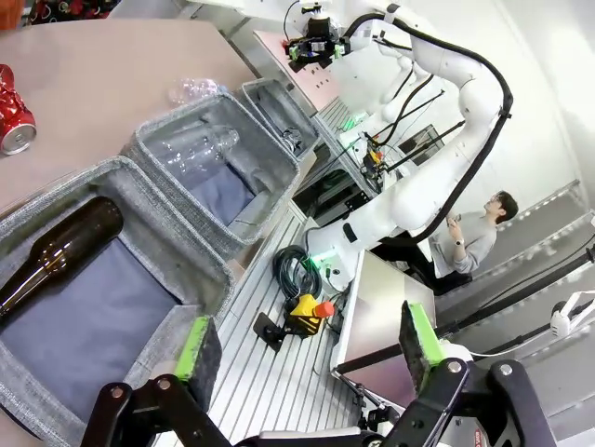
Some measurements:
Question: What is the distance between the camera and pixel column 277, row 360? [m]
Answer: 0.713

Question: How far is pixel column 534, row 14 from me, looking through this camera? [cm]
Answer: 198.3

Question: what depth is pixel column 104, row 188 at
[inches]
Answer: 14.7

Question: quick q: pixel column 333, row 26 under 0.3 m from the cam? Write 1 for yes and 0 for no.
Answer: 0

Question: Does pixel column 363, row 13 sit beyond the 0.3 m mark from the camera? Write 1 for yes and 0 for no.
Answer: 1

